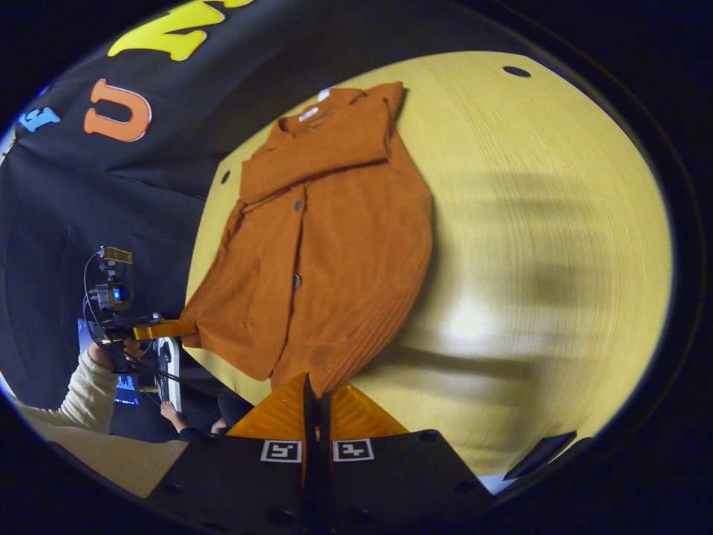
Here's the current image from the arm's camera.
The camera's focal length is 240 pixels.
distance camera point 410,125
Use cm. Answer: 27.5 cm
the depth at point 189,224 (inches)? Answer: 34.6 in
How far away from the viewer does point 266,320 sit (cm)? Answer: 33.0 cm
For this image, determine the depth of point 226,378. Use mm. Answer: 389 mm
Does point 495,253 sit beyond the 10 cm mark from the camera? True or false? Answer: true
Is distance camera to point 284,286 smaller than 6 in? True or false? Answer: false
